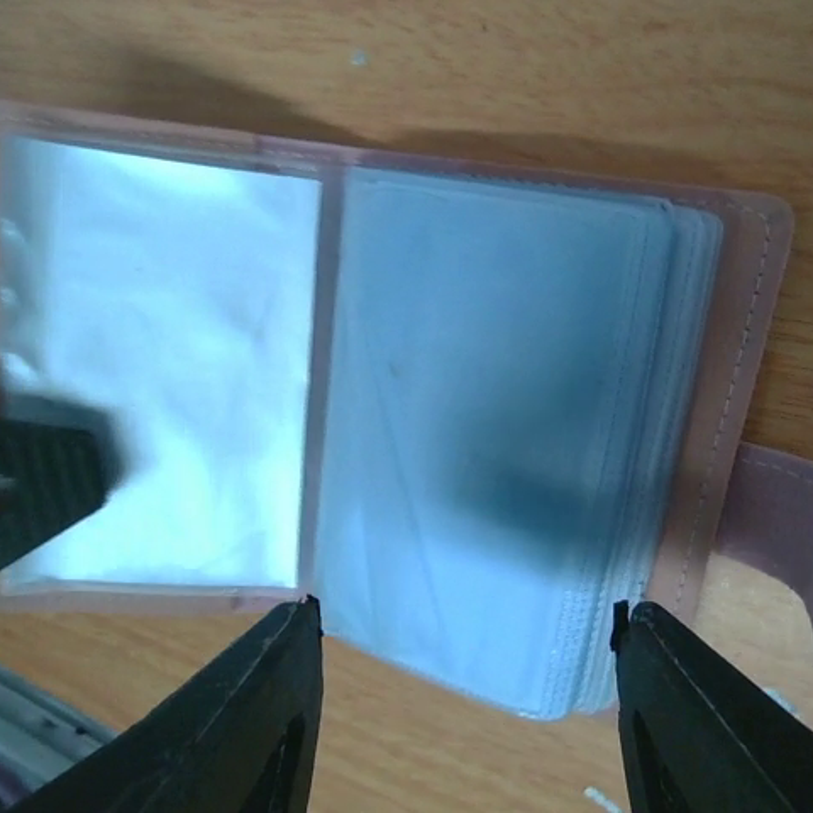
The card holder seen at (734, 227) lies roughly 7.7 cm from the fingertips.
